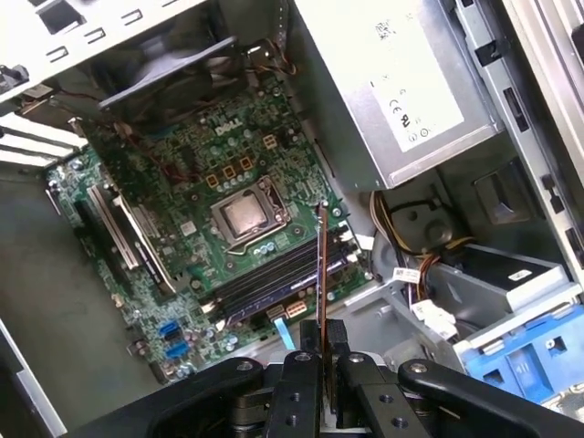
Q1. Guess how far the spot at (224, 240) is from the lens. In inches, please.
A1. 14.1 inches

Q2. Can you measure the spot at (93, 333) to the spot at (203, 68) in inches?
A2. 9.5 inches

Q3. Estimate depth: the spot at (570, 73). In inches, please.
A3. 7.7 inches

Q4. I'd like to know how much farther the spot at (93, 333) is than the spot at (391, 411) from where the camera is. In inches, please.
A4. 9.0 inches

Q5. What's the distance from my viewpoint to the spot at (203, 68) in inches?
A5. 9.2 inches

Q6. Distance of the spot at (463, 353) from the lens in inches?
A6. 8.8 inches

